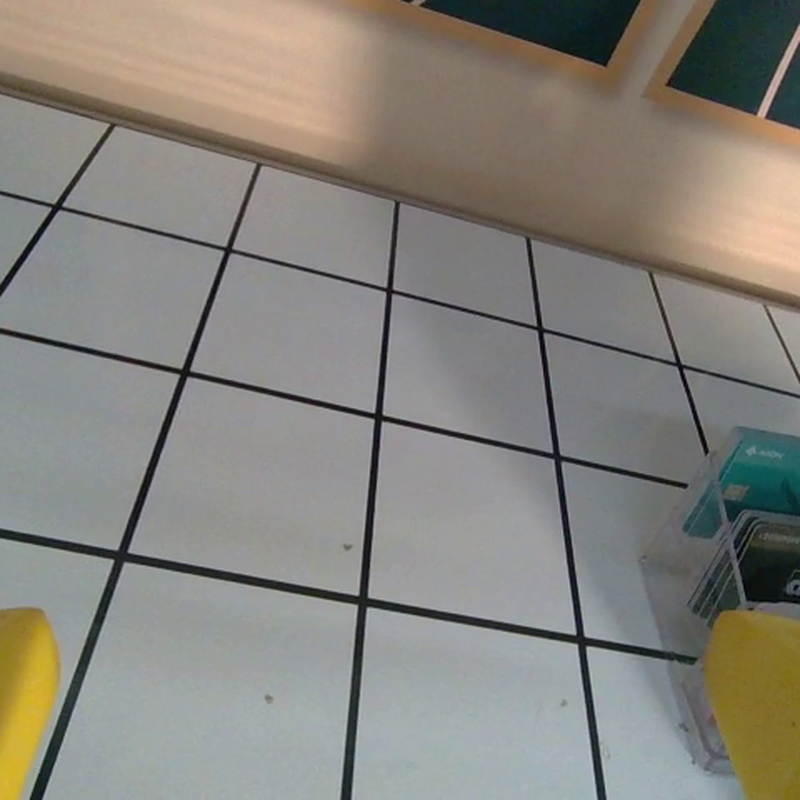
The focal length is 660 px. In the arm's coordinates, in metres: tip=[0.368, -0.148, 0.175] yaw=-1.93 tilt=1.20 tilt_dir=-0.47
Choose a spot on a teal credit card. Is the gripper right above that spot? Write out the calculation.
Teal credit card: at (779, 474)
Spot straight below the gripper: below the image
Offset right in the image ≈ 0.213 m
Offset up in the image ≈ 0.133 m
Image right, in the arm's axes = (cos(yaw), sin(yaw)) = (cos(-1.93), sin(-1.93)) = (-0.352, -0.936)
Image up, in the arm's axes = (-sin(yaw), cos(yaw)) = (0.936, -0.352)
Move = offset right · image right + offset up · image up = 0.213 · (-0.352, -0.936) + 0.133 · (0.936, -0.352) = (0.050, -0.246) m
Goal = tip + move = (0.368, -0.148) + (0.050, -0.246) = (0.418, -0.394) m
Length of the move = √(0.050² + (-0.246)²) = 0.251 m
Lined up (within 0.02 m)? 0.251 ≥ 0.02, so no
